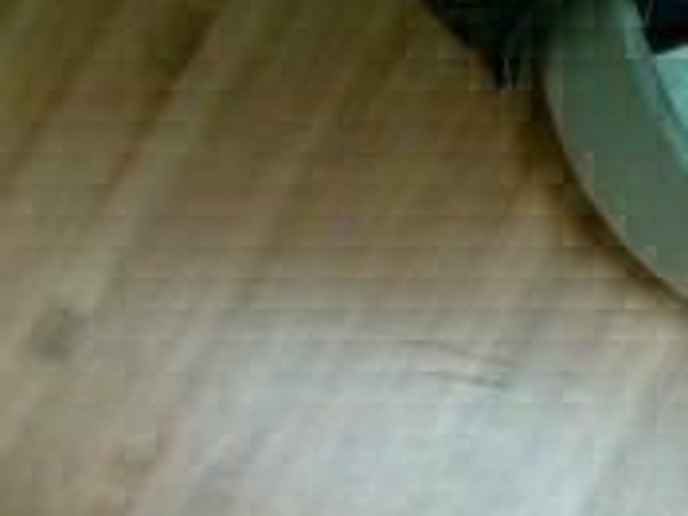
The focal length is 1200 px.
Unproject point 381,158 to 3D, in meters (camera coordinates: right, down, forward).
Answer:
(0.006, -0.017, 0.205)

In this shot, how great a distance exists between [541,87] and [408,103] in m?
0.022

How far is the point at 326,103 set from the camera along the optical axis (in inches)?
8.05

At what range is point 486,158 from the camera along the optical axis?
205 millimetres

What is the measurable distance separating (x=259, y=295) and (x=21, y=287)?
40mm

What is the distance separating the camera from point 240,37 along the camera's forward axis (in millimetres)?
204

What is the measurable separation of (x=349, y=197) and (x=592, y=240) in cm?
4.2

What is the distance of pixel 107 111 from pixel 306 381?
57mm

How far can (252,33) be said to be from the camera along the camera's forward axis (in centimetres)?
20.4

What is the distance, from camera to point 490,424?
0.204 meters

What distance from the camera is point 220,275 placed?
0.203 m

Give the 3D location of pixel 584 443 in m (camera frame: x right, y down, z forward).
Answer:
(0.041, 0.031, 0.204)

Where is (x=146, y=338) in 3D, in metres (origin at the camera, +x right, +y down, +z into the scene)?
(-0.033, 0.014, 0.203)

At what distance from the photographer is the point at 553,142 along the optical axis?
0.675 feet

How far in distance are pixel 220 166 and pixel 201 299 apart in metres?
0.023

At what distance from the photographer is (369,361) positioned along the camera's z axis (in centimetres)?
20.4

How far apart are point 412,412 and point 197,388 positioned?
0.120ft

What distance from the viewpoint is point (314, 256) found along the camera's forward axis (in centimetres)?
20.4
